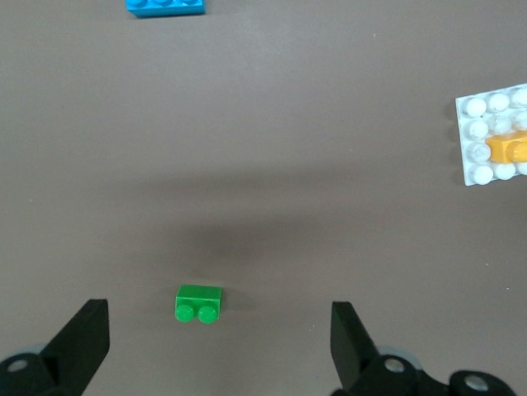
How far away does the green two-stud brick sit from the point where this was shot?
A. 823 mm
B. 530 mm
C. 342 mm
-> B. 530 mm
how wide the green two-stud brick is?
A. 121 mm
B. 239 mm
C. 31 mm
D. 62 mm
-> D. 62 mm
dist the green two-stud brick located at [195, 301] to the yellow block located at [517, 147]?
A. 952 mm
B. 475 mm
-> B. 475 mm
